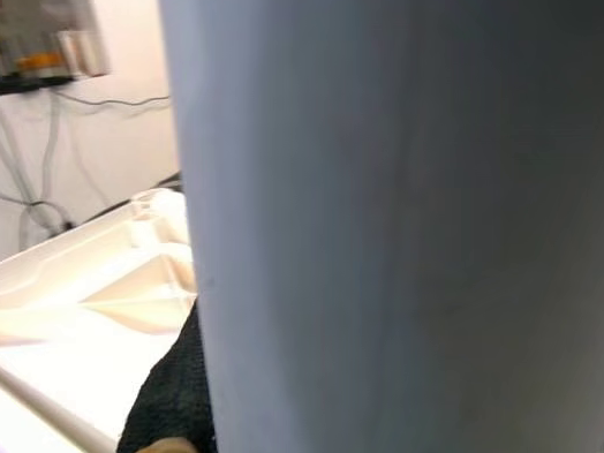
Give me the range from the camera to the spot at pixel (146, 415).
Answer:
~6.6 cm.
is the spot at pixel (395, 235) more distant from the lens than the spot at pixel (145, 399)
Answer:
Nope.
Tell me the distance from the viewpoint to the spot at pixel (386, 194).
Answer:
~4.4 cm.
